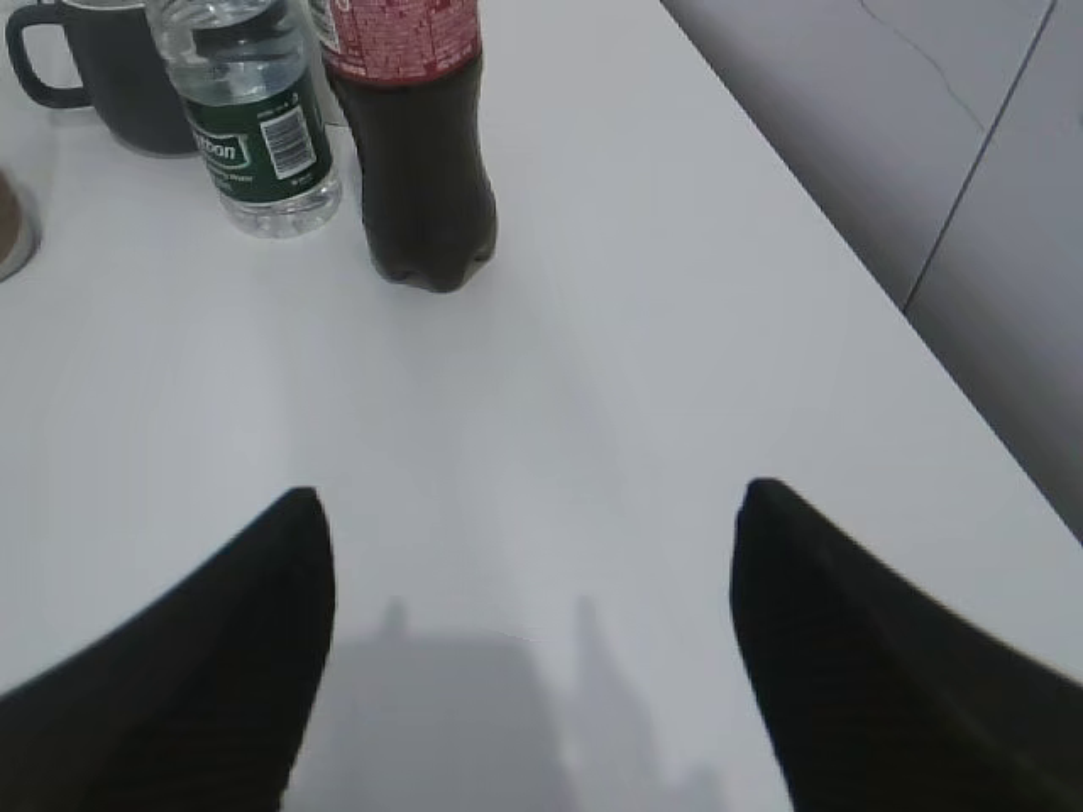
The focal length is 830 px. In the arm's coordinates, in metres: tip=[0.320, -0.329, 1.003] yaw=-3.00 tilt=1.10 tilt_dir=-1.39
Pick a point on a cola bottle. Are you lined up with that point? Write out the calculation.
Cola bottle: at (415, 137)
Spot straight below the gripper: (575, 797)
Error right in the picture ~ -0.047 m
Error up in the picture ~ 0.205 m
Picture right, in the arm's axes = (cos(yaw), sin(yaw)) = (cos(-3.00), sin(-3.00)) = (-0.990, -0.141)
Picture up, in the arm's axes = (-sin(yaw), cos(yaw)) = (0.141, -0.990)
Move = error right * picture right + error up * picture up = -0.047 * (-0.990, -0.141) + 0.205 * (0.141, -0.990) = (0.075, -0.196) m
Target = tip + move = (0.320, -0.329) + (0.075, -0.196) = (0.395, -0.525) m
Distance to move = sqrt(0.075**2 + (-0.196)**2) = 0.210 m
Lined up (within 0.02 m)? 0.210 >= 0.02, so no
